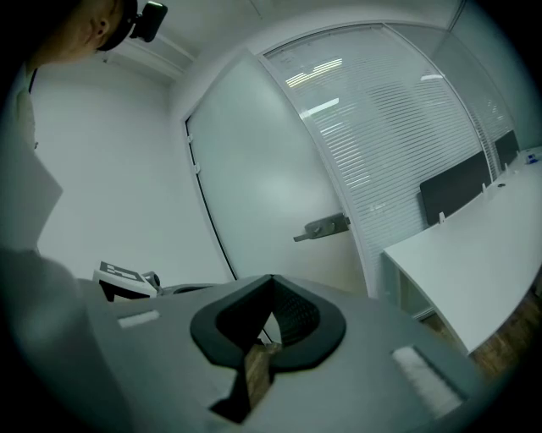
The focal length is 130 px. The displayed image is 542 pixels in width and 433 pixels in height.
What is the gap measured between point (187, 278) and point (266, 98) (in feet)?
4.532

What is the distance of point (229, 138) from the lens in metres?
0.804

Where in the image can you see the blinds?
(381, 109)

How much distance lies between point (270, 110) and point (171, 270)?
1.279 metres

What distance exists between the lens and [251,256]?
830 mm

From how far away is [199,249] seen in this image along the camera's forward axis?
0.904m

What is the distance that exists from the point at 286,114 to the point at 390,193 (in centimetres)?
71.6

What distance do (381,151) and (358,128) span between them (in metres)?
0.167

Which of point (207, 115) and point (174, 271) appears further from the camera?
point (207, 115)

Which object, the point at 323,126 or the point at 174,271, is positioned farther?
the point at 174,271

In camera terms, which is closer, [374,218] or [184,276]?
[374,218]

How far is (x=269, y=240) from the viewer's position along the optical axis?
0.769m

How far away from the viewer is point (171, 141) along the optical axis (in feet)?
3.391

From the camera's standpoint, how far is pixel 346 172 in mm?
562

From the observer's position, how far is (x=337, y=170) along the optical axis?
56.8 cm

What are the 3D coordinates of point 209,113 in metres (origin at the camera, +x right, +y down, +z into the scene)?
(-0.533, -0.855, 0.856)

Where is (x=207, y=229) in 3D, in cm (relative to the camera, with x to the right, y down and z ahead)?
(-50.4, 12.2, 93.5)

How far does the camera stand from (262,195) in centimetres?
75.8
